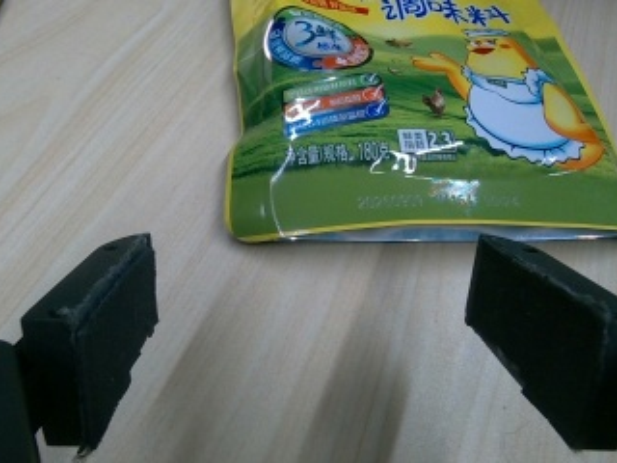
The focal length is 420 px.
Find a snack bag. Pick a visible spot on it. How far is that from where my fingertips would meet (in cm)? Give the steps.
Where the fingertips would meet: at (313, 255), depth ~ 11.2 cm
Snack bag: at (425, 130), depth ~ 14.0 cm
Forward = object depth - fingertip depth = 14.0 - 11.2 = 2.8 cm
Right of the fingertips ~ 4.0 cm
Down from the fingertips ~ -4.0 cm
Total distance = sqrt(forward**2 + right**2 + down**2) = sqrt(2.8**2 + 4.0**2 + (-4.0)**2) = 6.3 cm
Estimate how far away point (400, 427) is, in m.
0.114
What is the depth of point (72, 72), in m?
0.171
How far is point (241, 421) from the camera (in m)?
0.112
